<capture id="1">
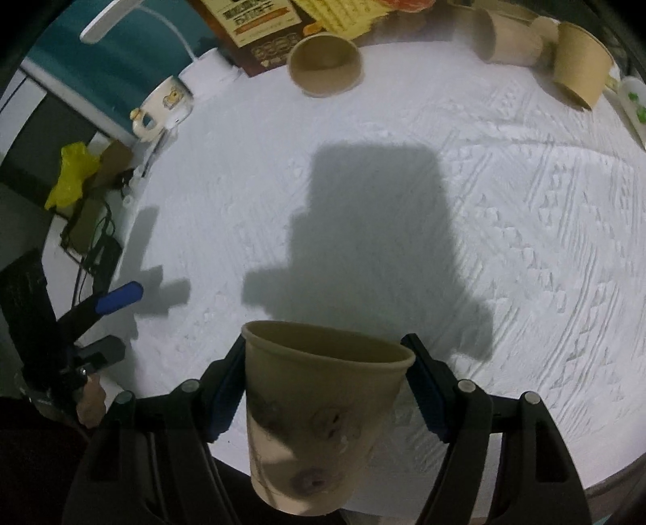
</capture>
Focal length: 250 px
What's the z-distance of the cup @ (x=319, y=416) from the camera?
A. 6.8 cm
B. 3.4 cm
A. 6.8 cm
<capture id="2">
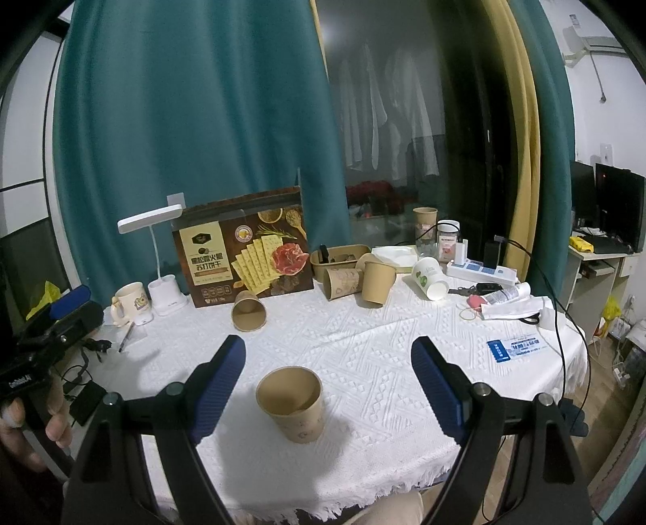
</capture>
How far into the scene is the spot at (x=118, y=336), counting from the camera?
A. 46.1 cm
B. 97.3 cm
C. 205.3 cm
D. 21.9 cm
A. 46.1 cm
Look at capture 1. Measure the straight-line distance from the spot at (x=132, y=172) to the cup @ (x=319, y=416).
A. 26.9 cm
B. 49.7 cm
B. 49.7 cm
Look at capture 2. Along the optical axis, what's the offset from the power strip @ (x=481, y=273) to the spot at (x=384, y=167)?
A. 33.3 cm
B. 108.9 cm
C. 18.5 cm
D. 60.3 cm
D. 60.3 cm
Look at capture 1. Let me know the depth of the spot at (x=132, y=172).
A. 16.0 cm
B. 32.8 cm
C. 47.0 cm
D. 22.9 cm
B. 32.8 cm
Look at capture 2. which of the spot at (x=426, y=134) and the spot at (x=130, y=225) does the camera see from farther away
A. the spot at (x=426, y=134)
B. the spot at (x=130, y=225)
A. the spot at (x=426, y=134)
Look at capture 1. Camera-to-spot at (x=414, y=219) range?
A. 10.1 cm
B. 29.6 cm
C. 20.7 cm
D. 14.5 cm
D. 14.5 cm
